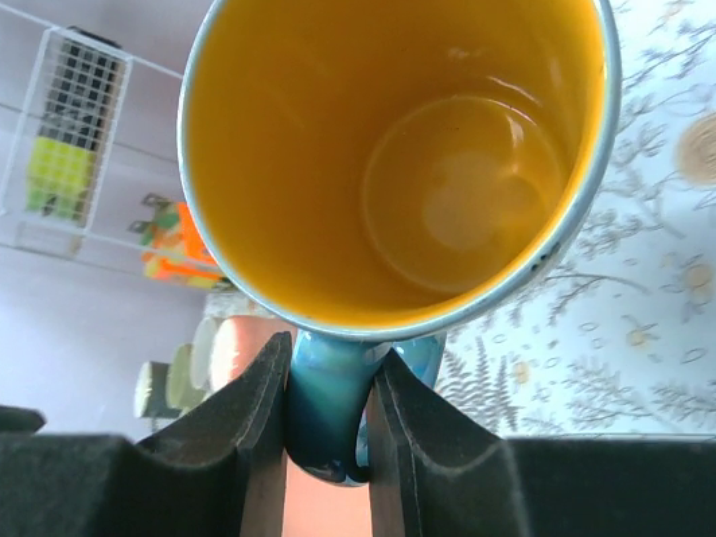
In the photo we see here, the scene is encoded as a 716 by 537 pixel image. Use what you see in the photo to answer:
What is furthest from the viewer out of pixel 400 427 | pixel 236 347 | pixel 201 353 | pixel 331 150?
pixel 201 353

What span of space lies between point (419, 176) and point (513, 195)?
0.028m

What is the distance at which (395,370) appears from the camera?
110 millimetres

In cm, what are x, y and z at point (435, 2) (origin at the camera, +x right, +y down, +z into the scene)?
(1.7, -6.0, 12.1)

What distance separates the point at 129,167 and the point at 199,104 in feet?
2.847

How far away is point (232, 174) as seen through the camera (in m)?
0.124

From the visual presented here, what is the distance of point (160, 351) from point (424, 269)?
908 millimetres

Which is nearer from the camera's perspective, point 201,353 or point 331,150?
point 331,150

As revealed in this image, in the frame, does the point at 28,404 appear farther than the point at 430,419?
Yes

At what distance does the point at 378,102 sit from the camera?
0.502ft

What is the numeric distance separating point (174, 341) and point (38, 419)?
0.600m

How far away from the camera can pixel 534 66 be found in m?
0.121

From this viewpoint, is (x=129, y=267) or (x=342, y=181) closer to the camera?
(x=342, y=181)

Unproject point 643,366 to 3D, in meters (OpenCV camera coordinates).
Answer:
(0.147, 0.051, 0.276)

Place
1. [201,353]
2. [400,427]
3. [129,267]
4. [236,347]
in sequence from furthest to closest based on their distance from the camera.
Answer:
[129,267]
[201,353]
[236,347]
[400,427]

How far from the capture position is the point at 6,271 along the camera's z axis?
2.784ft

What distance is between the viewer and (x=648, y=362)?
10.79 inches

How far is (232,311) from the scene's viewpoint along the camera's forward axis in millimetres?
835

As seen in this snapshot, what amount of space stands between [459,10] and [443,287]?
0.069 metres

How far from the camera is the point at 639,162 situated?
30.2cm

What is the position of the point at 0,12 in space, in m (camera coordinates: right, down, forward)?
(-0.387, -0.277, 0.554)

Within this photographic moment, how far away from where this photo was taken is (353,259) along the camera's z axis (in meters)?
0.148

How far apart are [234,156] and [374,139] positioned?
50 mm
